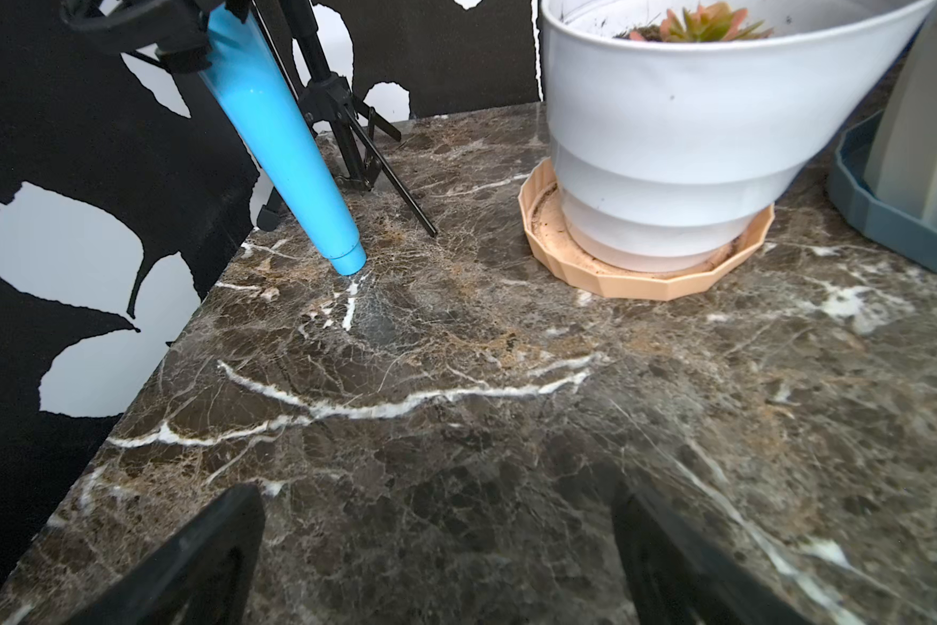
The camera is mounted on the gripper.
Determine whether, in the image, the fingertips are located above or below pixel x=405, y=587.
Above.
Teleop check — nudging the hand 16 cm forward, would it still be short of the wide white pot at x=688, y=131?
No.
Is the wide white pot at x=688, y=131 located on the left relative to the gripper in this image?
No.
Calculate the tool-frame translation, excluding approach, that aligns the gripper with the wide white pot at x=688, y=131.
9.1 cm to the right; 7.8 cm up.
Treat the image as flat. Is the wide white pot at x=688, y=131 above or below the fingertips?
Above.
